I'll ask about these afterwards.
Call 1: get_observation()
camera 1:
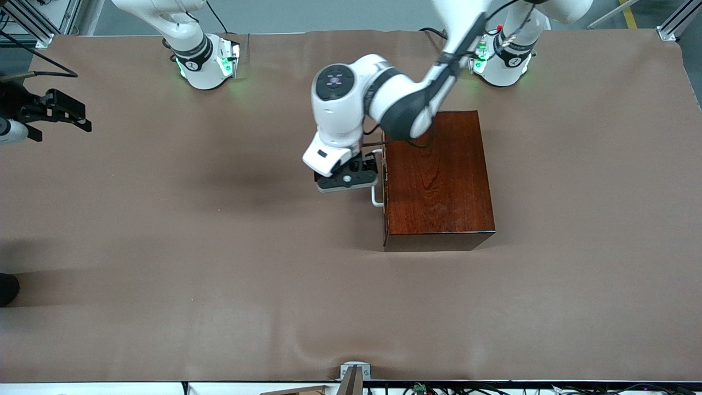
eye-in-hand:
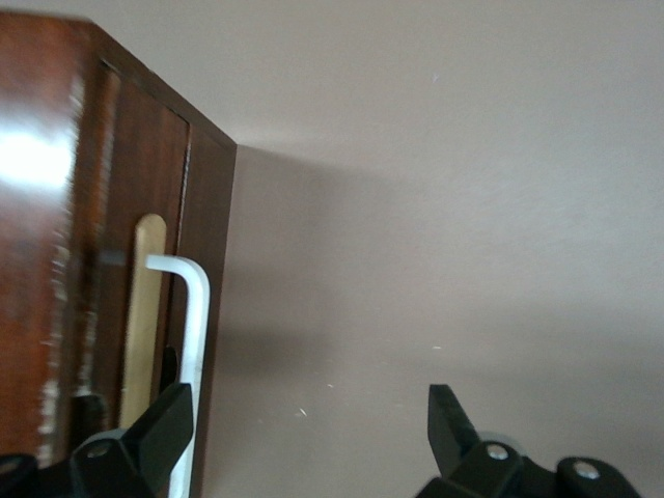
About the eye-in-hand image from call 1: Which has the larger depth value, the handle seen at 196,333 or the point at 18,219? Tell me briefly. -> The handle seen at 196,333 lies farther out.
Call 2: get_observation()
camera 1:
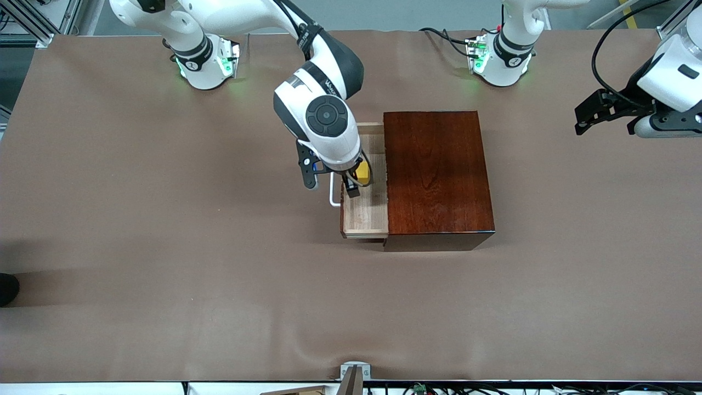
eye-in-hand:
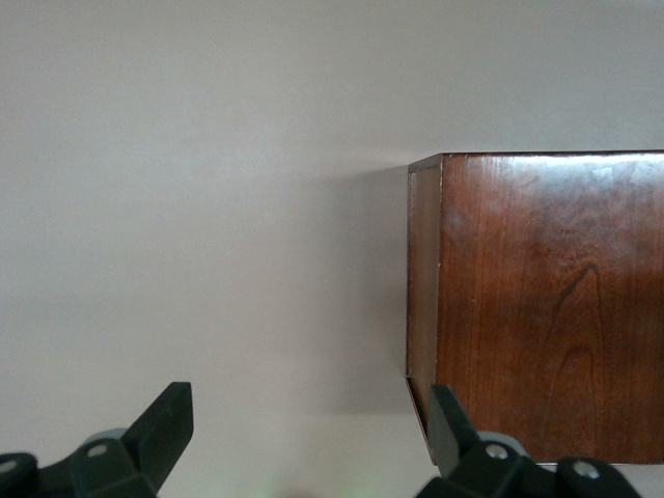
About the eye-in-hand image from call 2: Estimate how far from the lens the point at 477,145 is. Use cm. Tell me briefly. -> I'd estimate 59.8 cm.
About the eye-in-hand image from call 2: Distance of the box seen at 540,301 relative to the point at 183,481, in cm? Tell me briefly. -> My estimate is 65.5 cm.
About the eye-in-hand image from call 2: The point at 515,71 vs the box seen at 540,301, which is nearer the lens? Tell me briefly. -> The closer one is the box seen at 540,301.
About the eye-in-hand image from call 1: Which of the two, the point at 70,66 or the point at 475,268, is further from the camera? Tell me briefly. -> The point at 475,268.
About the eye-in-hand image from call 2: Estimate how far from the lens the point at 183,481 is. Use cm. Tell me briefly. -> Looks like 69.6 cm.
